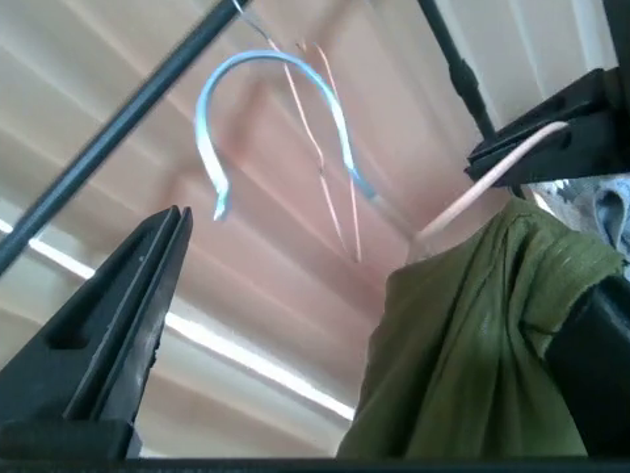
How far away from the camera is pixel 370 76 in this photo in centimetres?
82.9

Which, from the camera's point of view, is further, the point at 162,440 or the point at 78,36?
the point at 162,440

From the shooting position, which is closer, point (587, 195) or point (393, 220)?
point (587, 195)

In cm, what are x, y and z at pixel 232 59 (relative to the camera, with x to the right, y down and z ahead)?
(-12.6, -27.2, 65.6)

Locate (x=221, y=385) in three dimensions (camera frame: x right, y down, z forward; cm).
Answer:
(-19.4, 30.7, 88.1)

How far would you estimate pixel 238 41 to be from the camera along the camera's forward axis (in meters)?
0.67

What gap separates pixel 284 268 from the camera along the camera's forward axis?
846mm

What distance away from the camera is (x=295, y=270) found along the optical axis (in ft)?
2.83

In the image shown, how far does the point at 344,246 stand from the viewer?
929 mm

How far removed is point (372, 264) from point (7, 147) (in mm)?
721

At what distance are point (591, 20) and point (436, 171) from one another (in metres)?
0.65

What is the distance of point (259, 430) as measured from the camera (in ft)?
3.29

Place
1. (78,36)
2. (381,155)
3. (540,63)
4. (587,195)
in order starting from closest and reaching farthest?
(78,36) < (587,195) < (381,155) < (540,63)

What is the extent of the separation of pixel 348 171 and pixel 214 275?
1.100 ft

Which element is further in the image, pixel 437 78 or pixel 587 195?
pixel 437 78

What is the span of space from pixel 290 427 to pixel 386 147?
705 millimetres

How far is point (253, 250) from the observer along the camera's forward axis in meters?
0.79

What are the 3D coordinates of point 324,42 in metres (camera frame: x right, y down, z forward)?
(0.017, -0.340, 0.751)

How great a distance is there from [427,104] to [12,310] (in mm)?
846

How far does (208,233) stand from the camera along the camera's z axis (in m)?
0.74

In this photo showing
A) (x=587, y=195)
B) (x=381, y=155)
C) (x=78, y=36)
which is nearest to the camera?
(x=78, y=36)

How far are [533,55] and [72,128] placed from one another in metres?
1.05

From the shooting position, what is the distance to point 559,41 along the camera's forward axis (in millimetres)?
1110
